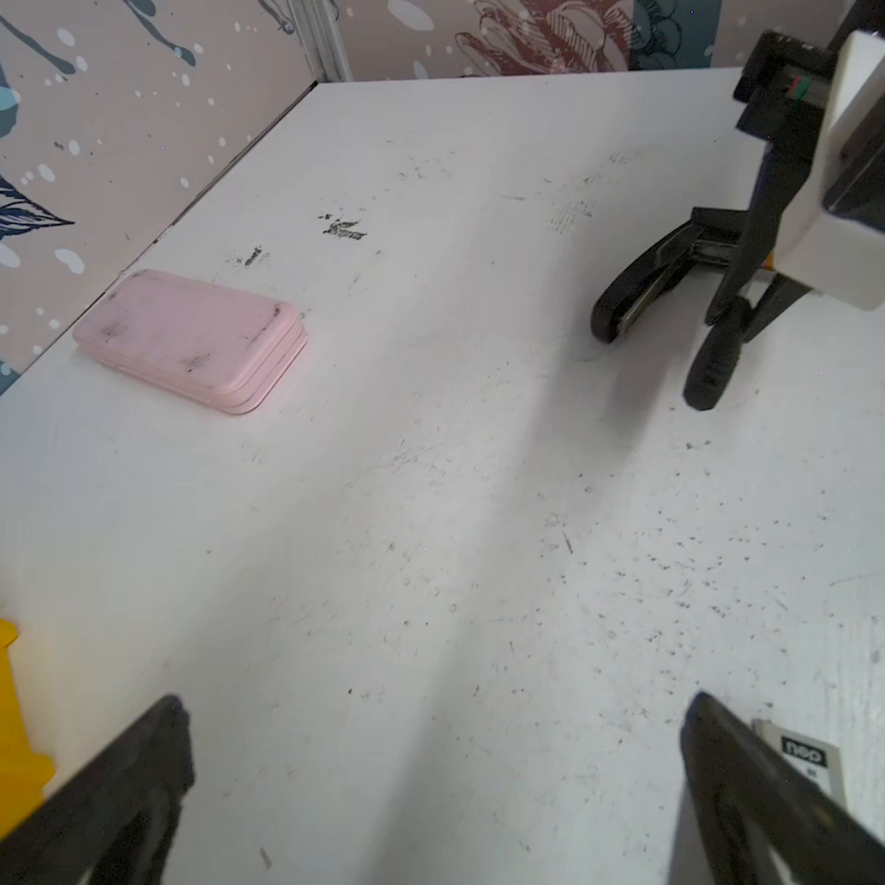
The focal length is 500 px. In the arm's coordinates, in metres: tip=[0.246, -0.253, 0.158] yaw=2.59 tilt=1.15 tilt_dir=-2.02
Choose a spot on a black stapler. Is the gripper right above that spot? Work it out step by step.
Black stapler: pixel (638, 296)
Going straight down, the gripper lands at: (505, 792)
Error right in the image ≈ 0.111 m
Error up in the image ≈ 0.241 m
Image right, in the arm's axes = (cos(yaw), sin(yaw)) = (cos(2.59), sin(2.59)) = (-0.852, 0.524)
Image up, in the arm's axes = (-sin(yaw), cos(yaw)) = (-0.524, -0.852)
Move = error right * image right + error up * image up = 0.111 * (-0.852, 0.524) + 0.241 * (-0.524, -0.852) = (-0.221, -0.147) m
Target = tip + move = (0.246, -0.253) + (-0.221, -0.147) = (0.025, -0.400) m
Distance to move = sqrt((-0.221)^2 + (-0.147)^2) = 0.265 m
Lined up (within 0.02 m)? 0.265 >= 0.02, so no
